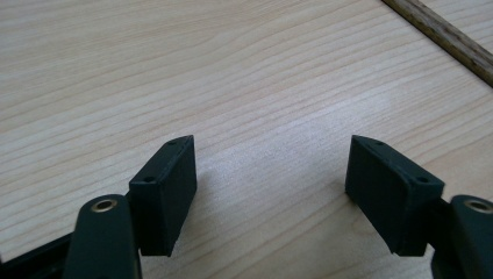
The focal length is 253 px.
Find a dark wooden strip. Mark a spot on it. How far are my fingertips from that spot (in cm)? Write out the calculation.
Where the fingertips would meet: pixel (268, 156), depth ≈ 11.4 cm
Dark wooden strip: pixel (441, 37), depth ≈ 14.6 cm
Forward = object depth − fingertip depth = 14.6 − 11.4 = 3.2 cm
Right of the fingertips ≈ 10.4 cm
Down from the fingertips ≈ -6.7 cm
Straight-line distance = √(forward² + right² + down²) = √(3.2² + 10.4² + (-6.7)²) = 12.8 cm
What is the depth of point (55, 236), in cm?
9.8
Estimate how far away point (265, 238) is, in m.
0.097
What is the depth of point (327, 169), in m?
0.111
